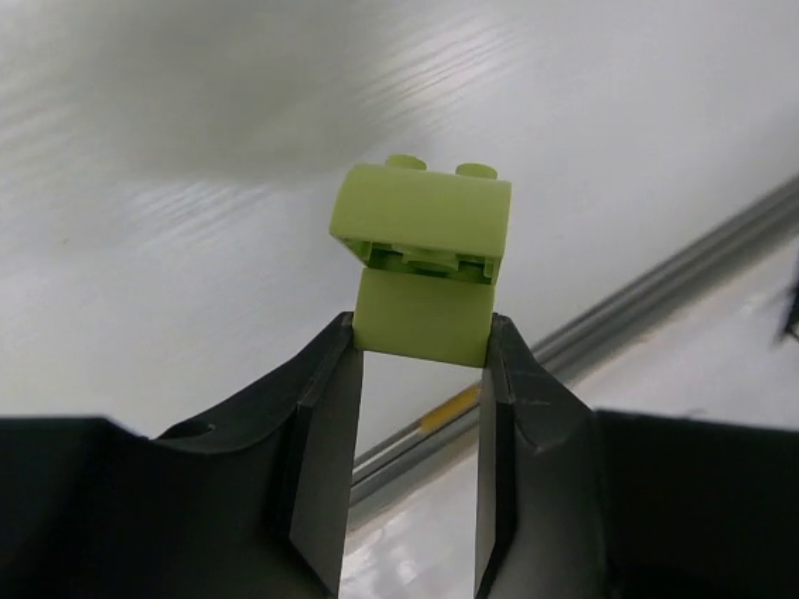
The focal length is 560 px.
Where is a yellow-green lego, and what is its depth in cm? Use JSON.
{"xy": [427, 231], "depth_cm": 10.2}
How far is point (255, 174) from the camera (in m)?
0.170
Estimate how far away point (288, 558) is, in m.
0.075
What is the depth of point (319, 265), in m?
0.199
